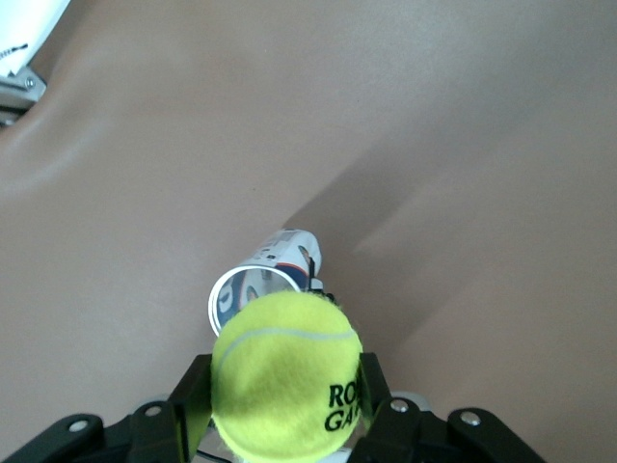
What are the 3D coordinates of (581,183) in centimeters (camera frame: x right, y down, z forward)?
(33.0, -6.0, 45.0)

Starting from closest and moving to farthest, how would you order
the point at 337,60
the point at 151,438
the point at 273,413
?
the point at 151,438, the point at 273,413, the point at 337,60

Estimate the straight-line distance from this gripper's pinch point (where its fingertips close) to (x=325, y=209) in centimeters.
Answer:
32.6

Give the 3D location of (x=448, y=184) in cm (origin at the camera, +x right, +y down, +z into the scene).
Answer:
(17.1, -6.0, 46.0)

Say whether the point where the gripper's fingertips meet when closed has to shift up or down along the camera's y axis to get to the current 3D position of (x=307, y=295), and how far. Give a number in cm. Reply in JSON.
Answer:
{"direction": "up", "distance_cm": 3.4}

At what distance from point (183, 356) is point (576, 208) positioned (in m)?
0.56

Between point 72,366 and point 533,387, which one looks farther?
point 72,366

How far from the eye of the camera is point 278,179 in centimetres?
47.1

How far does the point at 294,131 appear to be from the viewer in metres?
0.46

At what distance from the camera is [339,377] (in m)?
0.13

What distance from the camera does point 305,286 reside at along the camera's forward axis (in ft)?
1.00

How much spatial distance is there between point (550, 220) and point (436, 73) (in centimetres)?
23.0

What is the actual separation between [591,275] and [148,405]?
1.781 ft

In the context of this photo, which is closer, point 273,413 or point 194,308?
point 273,413

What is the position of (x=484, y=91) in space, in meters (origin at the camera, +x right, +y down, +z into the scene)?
(0.205, -0.167, 0.436)

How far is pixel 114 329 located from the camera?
1.731ft

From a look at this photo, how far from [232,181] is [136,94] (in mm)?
159

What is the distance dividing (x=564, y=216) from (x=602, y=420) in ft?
0.97

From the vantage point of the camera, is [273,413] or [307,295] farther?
[307,295]

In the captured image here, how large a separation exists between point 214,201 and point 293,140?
12.8 cm

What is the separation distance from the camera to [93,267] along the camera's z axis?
50.9 cm

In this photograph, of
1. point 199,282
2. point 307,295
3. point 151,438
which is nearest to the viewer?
point 151,438

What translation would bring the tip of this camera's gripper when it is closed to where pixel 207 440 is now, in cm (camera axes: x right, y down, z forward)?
(-14.5, 25.4, 39.6)

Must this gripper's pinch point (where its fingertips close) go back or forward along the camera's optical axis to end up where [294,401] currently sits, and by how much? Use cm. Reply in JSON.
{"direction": "back", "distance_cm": 3.8}

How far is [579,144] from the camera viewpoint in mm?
441

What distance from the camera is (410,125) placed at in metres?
0.45

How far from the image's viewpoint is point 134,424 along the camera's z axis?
0.11 m
